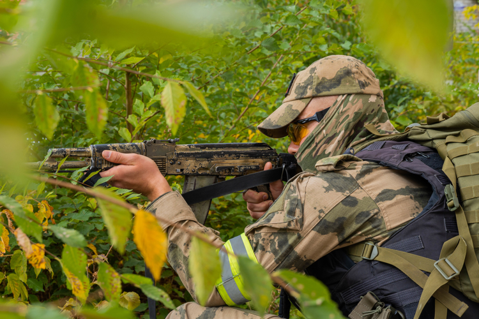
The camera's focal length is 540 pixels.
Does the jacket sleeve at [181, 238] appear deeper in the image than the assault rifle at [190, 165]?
No.

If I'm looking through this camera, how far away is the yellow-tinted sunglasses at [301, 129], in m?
1.30

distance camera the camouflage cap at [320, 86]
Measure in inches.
49

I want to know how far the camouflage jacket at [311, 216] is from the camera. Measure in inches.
41

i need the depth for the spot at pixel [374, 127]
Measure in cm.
123

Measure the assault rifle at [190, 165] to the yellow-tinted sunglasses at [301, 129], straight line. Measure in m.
0.29

